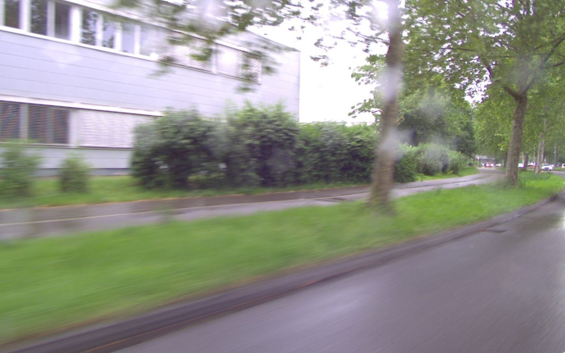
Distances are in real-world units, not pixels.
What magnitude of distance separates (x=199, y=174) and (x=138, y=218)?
5494 mm

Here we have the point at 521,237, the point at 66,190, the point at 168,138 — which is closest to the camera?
the point at 521,237

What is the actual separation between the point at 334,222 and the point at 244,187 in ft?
24.3

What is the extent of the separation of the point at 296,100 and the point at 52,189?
22.6 m

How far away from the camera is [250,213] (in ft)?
29.9

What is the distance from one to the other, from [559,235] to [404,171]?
16.8 m

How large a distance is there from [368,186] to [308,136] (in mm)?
8942

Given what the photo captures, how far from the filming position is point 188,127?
13991mm

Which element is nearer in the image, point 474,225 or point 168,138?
point 474,225

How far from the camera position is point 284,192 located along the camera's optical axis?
16.2 metres

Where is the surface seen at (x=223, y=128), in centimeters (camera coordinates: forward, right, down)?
(1574, -240, -188)

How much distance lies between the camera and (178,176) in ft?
45.0

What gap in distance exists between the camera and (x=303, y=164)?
59.4 feet

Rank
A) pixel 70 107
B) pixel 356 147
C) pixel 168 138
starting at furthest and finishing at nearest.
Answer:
pixel 356 147 > pixel 70 107 > pixel 168 138

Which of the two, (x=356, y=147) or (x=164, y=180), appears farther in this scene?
(x=356, y=147)

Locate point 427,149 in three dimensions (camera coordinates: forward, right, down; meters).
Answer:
(33.33, 11.87, -2.16)

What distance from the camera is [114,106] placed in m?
19.8

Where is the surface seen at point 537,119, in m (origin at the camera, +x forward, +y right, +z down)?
(31.54, 19.55, -4.26)

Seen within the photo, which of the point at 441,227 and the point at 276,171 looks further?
the point at 276,171

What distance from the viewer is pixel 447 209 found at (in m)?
11.5

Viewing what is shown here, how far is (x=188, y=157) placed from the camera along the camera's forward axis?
1363cm

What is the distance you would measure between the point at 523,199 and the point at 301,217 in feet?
32.3

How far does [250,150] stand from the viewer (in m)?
16.1
